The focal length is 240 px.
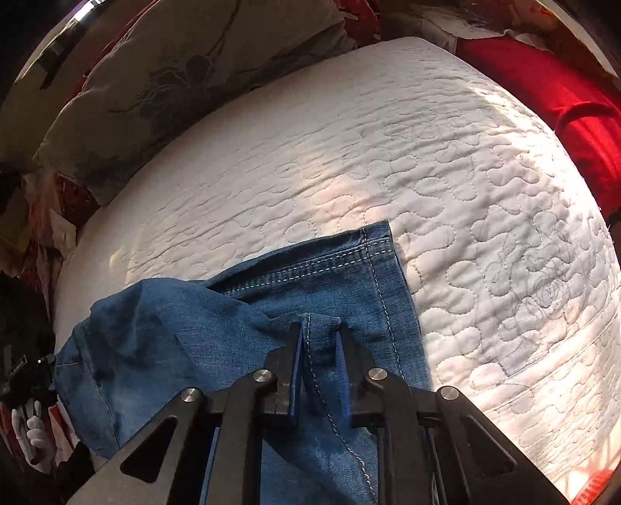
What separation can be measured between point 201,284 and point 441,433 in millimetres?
169

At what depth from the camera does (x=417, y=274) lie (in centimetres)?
12.7

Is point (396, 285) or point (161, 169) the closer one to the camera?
point (396, 285)

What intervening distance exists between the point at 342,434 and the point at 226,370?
6.8cm

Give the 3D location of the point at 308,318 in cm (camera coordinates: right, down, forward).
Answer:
(-0.4, 2.6, 12.1)

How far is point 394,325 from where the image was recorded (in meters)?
0.12

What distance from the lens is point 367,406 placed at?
65mm

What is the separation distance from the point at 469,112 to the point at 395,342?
20.5cm

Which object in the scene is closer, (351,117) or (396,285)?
(396,285)

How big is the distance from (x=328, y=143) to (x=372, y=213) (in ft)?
0.26

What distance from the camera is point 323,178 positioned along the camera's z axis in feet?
0.56

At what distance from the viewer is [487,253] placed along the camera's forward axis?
0.381ft

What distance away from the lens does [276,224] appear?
17.2cm

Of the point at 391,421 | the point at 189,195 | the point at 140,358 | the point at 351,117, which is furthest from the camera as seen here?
the point at 189,195

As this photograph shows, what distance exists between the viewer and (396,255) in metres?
0.12

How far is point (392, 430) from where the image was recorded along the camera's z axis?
51mm

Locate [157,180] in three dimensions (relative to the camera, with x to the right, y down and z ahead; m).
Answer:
(-0.229, -0.124, 0.273)

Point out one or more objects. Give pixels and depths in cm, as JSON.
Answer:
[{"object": "pants", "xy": [271, 330], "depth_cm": 13.0}]
